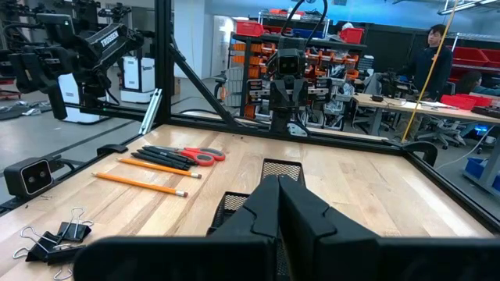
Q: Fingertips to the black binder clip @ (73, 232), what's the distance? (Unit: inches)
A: 12.2 inches from the fingertips.
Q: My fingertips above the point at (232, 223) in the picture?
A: Yes.
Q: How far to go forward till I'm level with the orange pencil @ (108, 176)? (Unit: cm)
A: Roughly 29.3 centimetres.
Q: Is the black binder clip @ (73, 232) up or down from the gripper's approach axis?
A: You'd move down.
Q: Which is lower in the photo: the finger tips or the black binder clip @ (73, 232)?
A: In the photo, the black binder clip @ (73, 232) appears lower than the finger tips.
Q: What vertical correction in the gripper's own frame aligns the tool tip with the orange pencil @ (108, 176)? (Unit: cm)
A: Move the gripper 15.7 centimetres down.
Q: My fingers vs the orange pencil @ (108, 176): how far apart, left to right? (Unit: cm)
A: Approximately 26.2 centimetres to the left.
